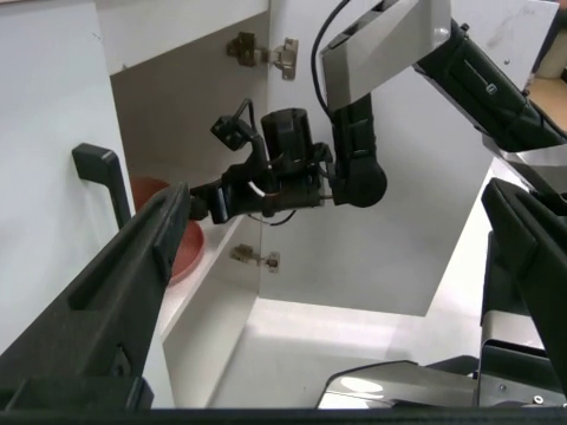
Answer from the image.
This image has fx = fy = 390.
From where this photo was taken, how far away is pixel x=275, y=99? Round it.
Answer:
63 cm.
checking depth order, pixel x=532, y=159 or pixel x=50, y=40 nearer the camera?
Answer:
Pixel x=50, y=40.
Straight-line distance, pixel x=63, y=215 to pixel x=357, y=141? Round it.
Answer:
36 cm.
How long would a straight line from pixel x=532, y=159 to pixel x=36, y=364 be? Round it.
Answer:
53 cm.
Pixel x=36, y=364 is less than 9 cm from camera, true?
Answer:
Yes.
